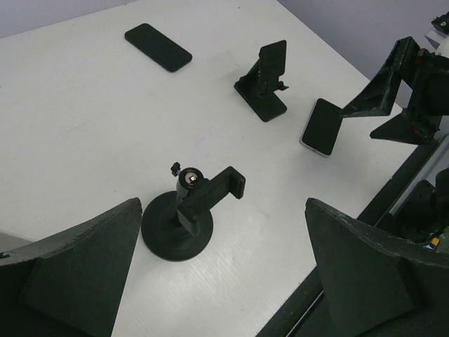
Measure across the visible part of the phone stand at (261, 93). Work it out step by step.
Actual size ≈ 13.7 cm
Edges: (260, 50), (262, 120)
Size in the image = √((262 − 260)² + (120 − 50)²) = 70 px
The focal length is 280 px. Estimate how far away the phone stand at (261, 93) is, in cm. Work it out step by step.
Depth = focal length × actual size / size in the image = 280 × 13.7 / 70 = 54.8 cm
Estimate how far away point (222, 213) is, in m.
0.47
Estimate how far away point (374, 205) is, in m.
0.55
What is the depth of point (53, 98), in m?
0.49
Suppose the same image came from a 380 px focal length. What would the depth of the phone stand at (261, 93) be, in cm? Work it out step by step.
Depth = focal length × actual size / size in the image = 380 × 13.7 / 70 = 74.4 cm
